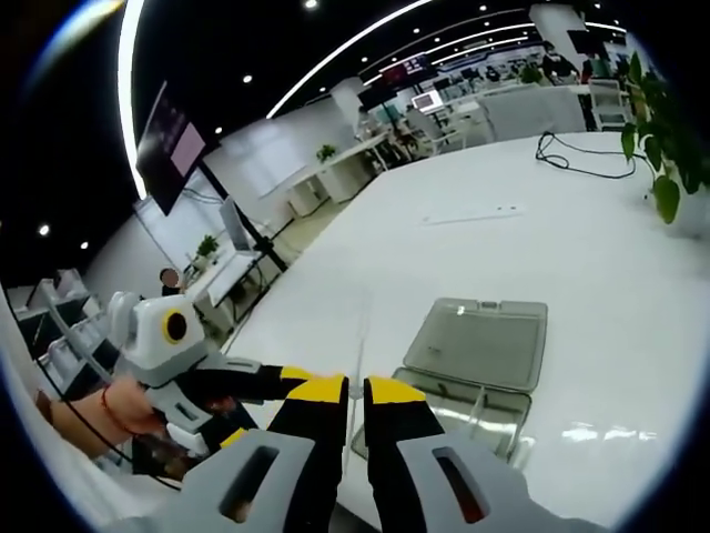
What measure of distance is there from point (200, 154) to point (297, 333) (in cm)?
64.3

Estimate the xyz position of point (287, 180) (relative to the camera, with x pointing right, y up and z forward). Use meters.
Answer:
(-1.587, 2.137, 5.049)

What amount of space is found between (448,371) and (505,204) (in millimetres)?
410

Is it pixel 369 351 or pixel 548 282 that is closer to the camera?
pixel 548 282

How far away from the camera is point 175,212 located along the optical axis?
3736 mm

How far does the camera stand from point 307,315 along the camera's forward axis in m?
0.536

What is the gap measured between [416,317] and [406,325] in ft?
0.071

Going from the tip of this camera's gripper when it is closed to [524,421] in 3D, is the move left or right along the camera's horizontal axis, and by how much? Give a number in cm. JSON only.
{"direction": "right", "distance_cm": 14.4}

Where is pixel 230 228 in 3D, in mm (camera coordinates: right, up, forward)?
(-551, 191, 915)

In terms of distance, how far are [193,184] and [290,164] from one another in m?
2.330

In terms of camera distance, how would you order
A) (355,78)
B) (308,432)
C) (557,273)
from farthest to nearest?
(355,78)
(557,273)
(308,432)

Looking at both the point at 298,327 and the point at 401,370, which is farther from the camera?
the point at 298,327

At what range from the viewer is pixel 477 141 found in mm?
1789

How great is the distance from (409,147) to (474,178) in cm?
348.9

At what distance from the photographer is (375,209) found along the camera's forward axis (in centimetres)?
83.0

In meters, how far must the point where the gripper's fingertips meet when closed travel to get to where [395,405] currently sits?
0.051

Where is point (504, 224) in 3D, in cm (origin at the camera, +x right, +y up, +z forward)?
(29.9, 9.4, 39.8)

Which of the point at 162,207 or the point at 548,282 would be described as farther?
the point at 162,207

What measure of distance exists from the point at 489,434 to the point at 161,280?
3874 millimetres

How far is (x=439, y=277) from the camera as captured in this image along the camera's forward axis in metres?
0.400

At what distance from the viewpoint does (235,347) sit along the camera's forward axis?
0.612m

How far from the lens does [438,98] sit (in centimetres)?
197.8

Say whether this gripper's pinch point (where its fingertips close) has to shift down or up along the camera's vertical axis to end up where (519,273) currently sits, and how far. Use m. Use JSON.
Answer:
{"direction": "up", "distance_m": 0.059}

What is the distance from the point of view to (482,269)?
0.355 m

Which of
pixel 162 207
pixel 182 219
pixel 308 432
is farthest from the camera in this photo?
pixel 182 219

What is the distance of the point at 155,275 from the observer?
134.45 inches

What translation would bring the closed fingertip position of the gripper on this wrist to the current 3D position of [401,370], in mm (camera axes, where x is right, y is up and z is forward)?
(49, -54, 130)
